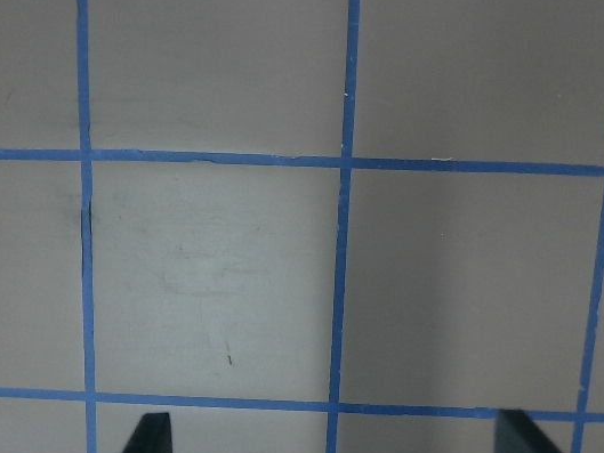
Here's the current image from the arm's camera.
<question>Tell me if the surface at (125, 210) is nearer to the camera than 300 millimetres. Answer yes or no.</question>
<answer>No</answer>
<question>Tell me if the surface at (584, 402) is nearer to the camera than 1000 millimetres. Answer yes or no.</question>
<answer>Yes</answer>
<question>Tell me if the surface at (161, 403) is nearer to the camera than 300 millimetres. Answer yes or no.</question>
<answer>No</answer>
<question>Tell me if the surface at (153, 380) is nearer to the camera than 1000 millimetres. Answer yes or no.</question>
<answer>Yes</answer>
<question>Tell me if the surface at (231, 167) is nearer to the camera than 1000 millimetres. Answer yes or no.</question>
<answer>Yes</answer>
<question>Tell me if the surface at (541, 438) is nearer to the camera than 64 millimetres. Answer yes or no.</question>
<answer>No</answer>
